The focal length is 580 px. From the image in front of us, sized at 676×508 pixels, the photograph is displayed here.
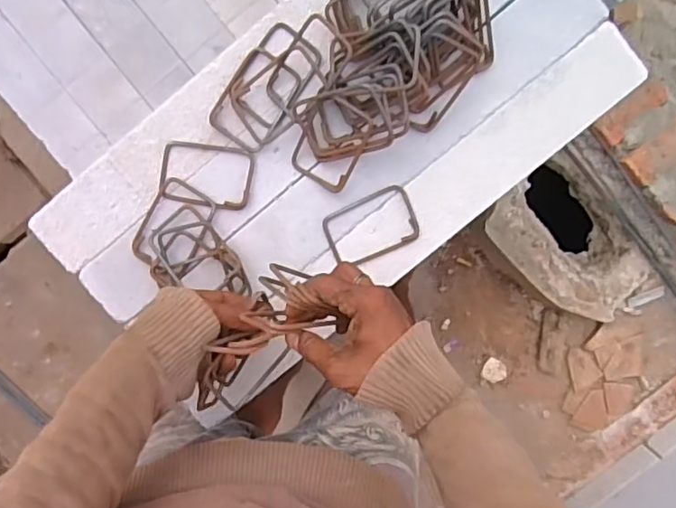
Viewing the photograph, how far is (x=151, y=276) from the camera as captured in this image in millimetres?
598

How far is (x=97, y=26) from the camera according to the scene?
0.75 metres

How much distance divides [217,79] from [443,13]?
227 millimetres

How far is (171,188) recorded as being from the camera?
0.59 m

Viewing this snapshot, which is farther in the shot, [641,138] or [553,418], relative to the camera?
[553,418]

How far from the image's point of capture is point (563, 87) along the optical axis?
604 millimetres

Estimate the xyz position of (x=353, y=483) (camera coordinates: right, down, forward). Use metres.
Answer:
(0.014, 0.215, 0.548)

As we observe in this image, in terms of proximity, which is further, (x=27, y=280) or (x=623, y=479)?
(x=27, y=280)

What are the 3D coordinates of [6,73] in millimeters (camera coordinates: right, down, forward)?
(-440, -239, 754)

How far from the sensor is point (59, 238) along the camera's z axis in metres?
0.59

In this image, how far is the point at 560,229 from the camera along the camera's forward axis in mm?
1387

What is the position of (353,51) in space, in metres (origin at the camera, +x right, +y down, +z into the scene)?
(0.014, -0.192, 0.556)

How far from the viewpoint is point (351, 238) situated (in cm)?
61.4

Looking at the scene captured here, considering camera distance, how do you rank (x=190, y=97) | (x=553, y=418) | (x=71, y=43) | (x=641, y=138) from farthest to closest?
(x=553, y=418) → (x=641, y=138) → (x=71, y=43) → (x=190, y=97)

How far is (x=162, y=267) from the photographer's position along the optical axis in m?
0.59

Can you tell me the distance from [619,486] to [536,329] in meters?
0.37

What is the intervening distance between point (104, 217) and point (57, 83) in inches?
11.13

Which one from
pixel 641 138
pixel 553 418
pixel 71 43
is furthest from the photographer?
pixel 553 418

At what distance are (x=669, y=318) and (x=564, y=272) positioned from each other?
25.8 centimetres

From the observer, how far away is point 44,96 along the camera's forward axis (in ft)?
2.50

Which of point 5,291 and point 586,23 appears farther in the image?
point 5,291

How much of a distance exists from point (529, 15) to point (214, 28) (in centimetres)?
40.0

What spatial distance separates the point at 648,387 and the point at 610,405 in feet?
0.30
